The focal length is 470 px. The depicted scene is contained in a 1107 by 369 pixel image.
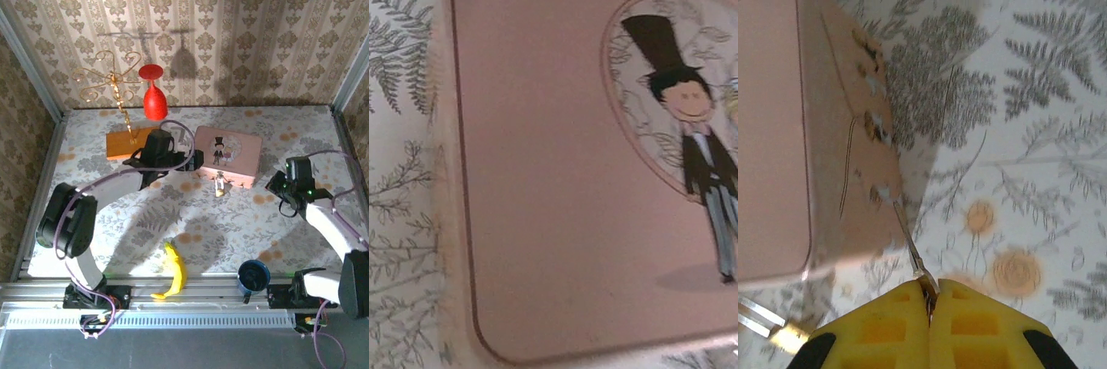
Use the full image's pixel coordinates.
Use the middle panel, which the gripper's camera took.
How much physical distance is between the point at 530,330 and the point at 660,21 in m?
0.149

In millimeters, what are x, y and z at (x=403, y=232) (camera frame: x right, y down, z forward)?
(-69, 22, 224)

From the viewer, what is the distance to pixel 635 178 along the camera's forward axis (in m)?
0.174

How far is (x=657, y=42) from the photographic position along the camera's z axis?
0.675 ft

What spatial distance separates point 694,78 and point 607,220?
85mm

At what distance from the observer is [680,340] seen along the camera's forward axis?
0.508 ft

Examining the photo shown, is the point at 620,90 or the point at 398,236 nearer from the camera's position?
the point at 620,90

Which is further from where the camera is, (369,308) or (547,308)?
(369,308)

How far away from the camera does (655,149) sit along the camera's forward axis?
182mm

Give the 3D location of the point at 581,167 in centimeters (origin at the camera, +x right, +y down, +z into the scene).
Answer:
(1.0, -0.6, 16.7)

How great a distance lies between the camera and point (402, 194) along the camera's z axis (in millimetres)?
231

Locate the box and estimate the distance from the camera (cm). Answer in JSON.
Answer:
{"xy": [588, 164], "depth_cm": 16.9}

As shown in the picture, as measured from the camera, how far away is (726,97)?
0.207 meters

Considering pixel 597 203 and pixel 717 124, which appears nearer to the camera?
pixel 597 203

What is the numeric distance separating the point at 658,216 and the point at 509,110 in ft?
0.215

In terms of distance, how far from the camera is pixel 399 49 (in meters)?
0.261

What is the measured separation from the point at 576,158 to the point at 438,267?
9.5 cm

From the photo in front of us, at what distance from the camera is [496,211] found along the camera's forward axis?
0.150 metres
